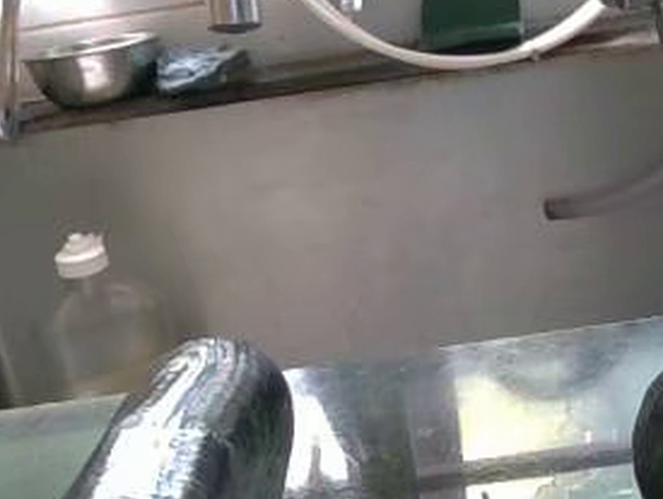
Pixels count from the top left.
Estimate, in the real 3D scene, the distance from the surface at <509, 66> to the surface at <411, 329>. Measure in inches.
7.0 inches

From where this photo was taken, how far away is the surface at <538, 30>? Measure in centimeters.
60.4 centimeters

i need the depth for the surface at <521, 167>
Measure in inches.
23.5 inches

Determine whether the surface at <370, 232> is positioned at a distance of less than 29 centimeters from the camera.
nope

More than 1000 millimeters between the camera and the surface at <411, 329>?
nope

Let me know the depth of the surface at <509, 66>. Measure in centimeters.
57.8 centimeters

